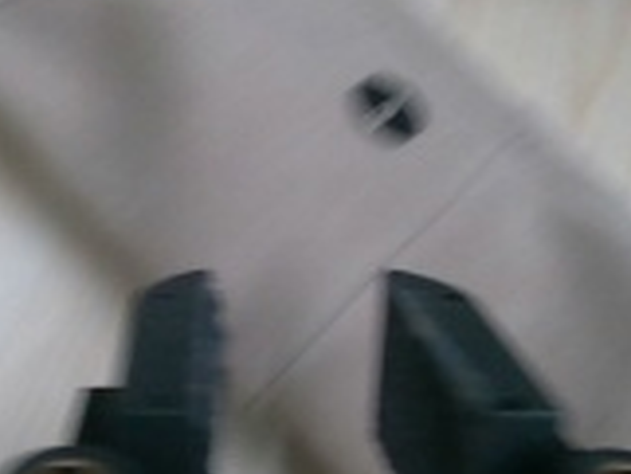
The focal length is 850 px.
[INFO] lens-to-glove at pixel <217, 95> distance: 16.8 cm
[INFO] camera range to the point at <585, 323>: 16.8 cm
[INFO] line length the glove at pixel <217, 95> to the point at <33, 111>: 3.8 cm
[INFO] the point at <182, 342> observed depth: 8.9 cm
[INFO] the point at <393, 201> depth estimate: 16.9 cm
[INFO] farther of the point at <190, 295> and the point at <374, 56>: the point at <374, 56>
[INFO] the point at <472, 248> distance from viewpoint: 16.9 cm
